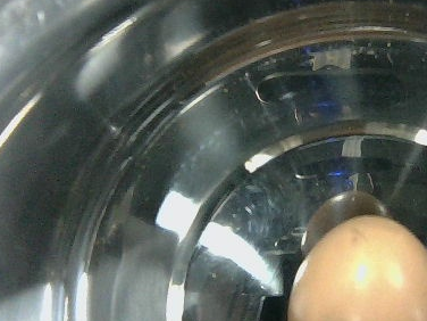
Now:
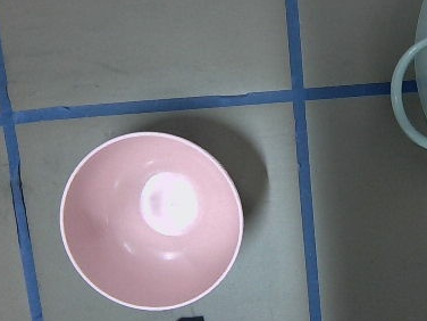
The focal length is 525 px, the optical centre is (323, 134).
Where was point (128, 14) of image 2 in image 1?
out of view
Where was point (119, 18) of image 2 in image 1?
out of view
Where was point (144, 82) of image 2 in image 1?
out of view
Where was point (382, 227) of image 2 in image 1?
out of view
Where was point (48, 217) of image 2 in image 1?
out of view
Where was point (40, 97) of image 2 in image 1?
out of view
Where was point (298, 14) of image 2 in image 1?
out of view
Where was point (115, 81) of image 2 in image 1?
out of view
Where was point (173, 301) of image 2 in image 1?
out of view
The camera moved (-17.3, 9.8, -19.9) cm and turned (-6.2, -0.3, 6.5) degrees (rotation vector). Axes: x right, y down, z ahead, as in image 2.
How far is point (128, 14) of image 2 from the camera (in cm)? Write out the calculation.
Same point in image 1: out of view, so can't triangulate
Depth by eye ≈ 42.0 cm
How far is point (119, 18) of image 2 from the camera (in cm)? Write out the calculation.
Same point in image 1: out of view, so can't triangulate
Depth by eye ≈ 42.1 cm
